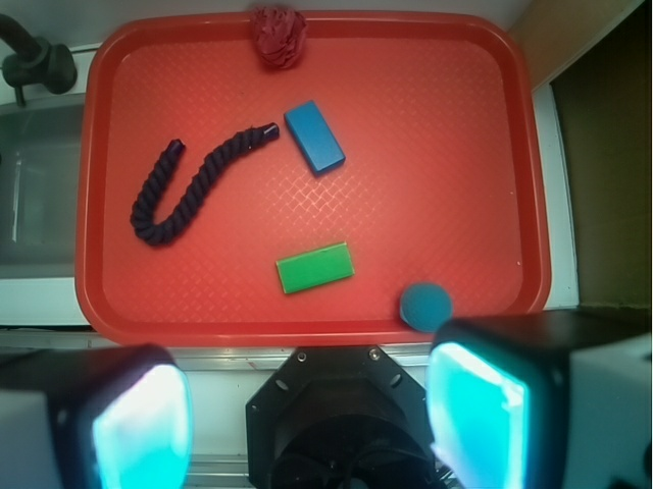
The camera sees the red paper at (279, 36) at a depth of 30 cm.
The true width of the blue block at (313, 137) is 3 cm.
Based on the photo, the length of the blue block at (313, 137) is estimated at 7 cm.
